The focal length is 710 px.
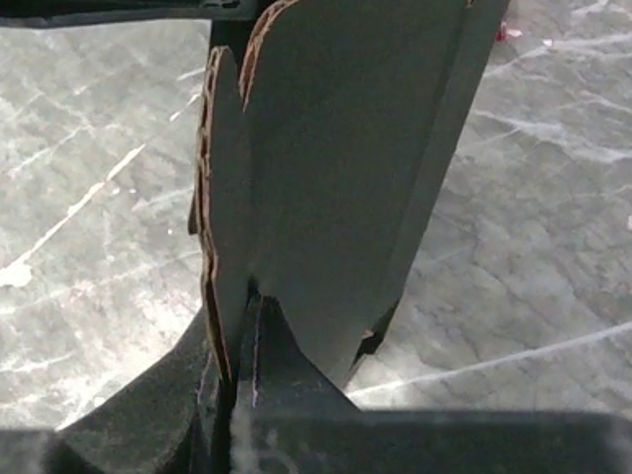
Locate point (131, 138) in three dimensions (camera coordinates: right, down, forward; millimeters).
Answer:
(-87, -47, 328)

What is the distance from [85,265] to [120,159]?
5.2cm

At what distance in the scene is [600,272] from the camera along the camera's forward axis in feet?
0.833

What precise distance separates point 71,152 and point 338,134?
0.242 meters

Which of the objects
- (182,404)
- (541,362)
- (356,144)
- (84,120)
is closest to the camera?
(182,404)

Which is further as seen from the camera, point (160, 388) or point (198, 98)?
point (198, 98)

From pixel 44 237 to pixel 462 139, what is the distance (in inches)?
7.86

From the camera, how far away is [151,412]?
0.274ft

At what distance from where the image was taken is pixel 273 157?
115mm

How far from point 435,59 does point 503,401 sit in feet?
0.487

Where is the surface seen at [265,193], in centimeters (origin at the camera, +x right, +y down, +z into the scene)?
(-0.9, -0.7, 11.8)

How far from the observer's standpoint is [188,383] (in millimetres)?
94

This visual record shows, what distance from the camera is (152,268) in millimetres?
312

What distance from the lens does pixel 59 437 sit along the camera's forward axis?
1.35 inches

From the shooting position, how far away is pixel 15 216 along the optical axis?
0.342m

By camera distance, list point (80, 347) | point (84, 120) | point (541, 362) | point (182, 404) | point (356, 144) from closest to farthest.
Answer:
point (182, 404)
point (356, 144)
point (541, 362)
point (80, 347)
point (84, 120)

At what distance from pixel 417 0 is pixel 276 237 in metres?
0.051

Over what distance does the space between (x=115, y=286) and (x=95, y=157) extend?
6.4cm

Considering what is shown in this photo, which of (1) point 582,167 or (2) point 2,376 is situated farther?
(2) point 2,376

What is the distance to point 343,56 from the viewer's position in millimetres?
119

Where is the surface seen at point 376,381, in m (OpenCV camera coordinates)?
(0.022, 0.055, 0.272)

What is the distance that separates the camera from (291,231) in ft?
0.436

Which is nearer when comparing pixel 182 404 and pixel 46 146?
pixel 182 404
